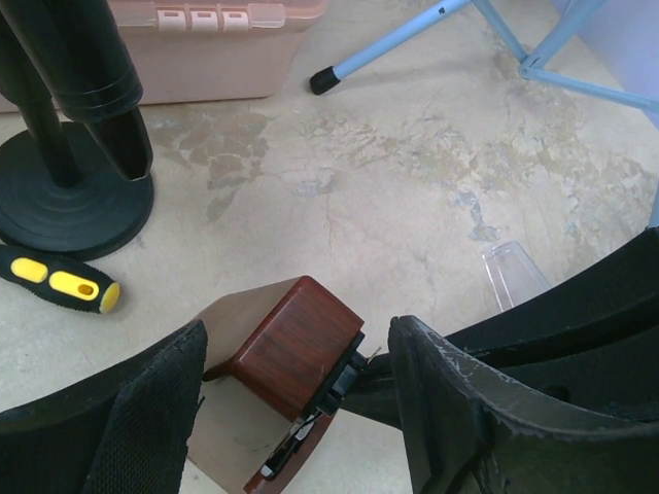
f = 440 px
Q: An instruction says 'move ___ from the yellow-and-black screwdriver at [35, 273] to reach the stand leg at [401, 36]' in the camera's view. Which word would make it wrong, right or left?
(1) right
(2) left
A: (2)
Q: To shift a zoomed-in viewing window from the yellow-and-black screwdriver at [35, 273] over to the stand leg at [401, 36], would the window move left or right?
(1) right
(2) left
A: (1)
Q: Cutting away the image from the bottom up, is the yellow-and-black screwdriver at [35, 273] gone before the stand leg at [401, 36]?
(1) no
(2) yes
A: (2)
